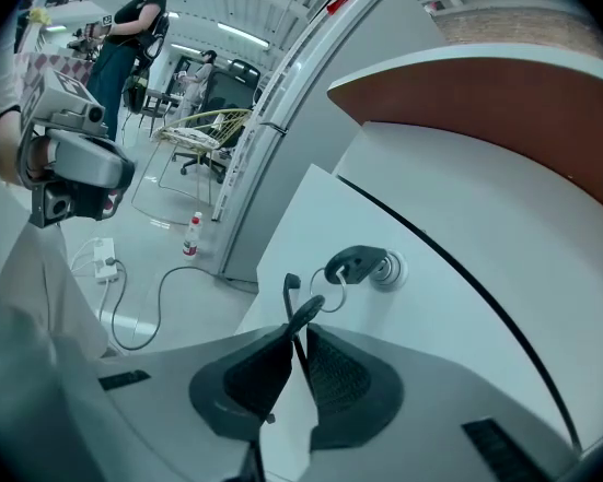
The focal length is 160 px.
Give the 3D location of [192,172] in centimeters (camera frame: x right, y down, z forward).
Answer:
(-117.6, -75.0, 151.9)

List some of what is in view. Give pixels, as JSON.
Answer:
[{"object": "key", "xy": [354, 262]}]

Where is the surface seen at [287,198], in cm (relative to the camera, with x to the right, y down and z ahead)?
(-5.2, -15.6, 59.0)

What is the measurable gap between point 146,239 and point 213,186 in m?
1.026

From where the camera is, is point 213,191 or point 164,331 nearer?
point 164,331

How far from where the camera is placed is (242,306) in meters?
0.683

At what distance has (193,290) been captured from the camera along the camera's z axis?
61.0 centimetres

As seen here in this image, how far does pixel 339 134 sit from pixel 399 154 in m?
0.468

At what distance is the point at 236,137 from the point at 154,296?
1679mm

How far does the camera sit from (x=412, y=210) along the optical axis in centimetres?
10.7

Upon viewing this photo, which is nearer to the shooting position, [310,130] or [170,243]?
[310,130]

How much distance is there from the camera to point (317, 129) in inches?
18.39

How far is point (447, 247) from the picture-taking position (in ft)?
0.265

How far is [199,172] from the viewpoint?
159.0 centimetres

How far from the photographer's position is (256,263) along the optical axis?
0.746m

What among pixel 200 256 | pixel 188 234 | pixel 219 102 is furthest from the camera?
pixel 219 102

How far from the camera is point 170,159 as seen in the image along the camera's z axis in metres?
1.358

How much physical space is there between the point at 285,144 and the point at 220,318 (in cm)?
67.7
